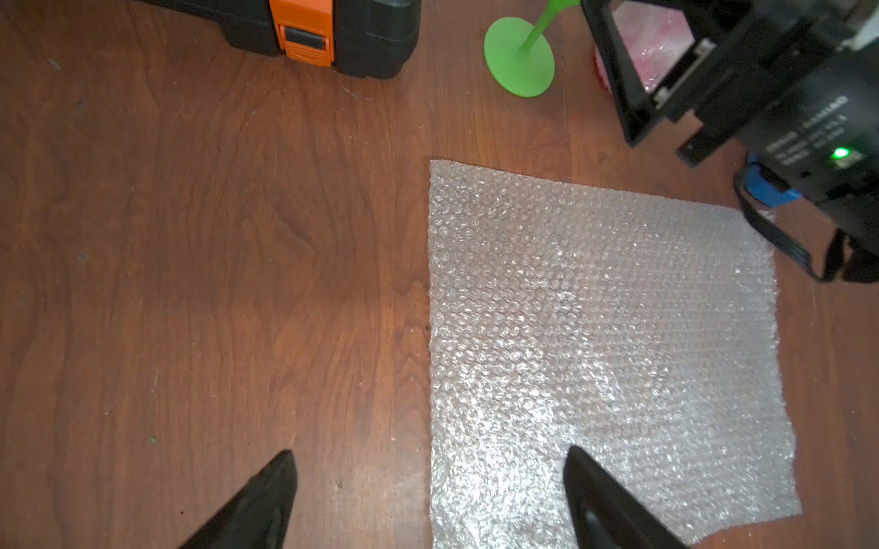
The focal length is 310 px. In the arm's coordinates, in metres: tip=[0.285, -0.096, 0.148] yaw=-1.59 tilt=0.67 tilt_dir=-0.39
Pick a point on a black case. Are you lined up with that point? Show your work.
Black case: pixel (373, 27)
Spot straight below the gripper: (384, 382)
Gap right in the image ≈ -0.017 m
Gap up in the image ≈ 0.213 m
Image right, in the arm's axes = (cos(yaw), sin(yaw)) = (cos(-1.59), sin(-1.59)) = (-0.019, -1.000)
Image up, in the arm's axes = (-sin(yaw), cos(yaw)) = (1.000, -0.019)
Move = gap right · image right + gap up · image up = -0.017 · (-0.019, -1.000) + 0.213 · (1.000, -0.019) = (0.213, 0.013) m
Target = tip + move = (0.285, -0.096) + (0.213, 0.013) = (0.498, -0.083) m
Distance to move = √(0.213² + 0.013²) = 0.213 m
Lined up (within 0.02 m)? 0.213 ≥ 0.02, so no
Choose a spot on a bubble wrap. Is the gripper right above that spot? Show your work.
Bubble wrap: pixel (602, 298)
Spot straight below the gripper: (384, 382)
Gap right in the image ≈ 0.197 m
Gap up in the image ≈ 0.060 m
Image right, in the arm's axes = (cos(yaw), sin(yaw)) = (cos(-1.59), sin(-1.59)) = (-0.019, -1.000)
Image up, in the arm's axes = (-sin(yaw), cos(yaw)) = (1.000, -0.019)
Move = gap right · image right + gap up · image up = 0.197 · (-0.019, -1.000) + 0.060 · (1.000, -0.019) = (0.056, -0.198) m
Target = tip + move = (0.285, -0.096) + (0.056, -0.198) = (0.341, -0.294) m
Distance to move = √(0.056² + (-0.198)²) = 0.206 m
Lined up (within 0.02 m)? 0.206 ≥ 0.02, so no
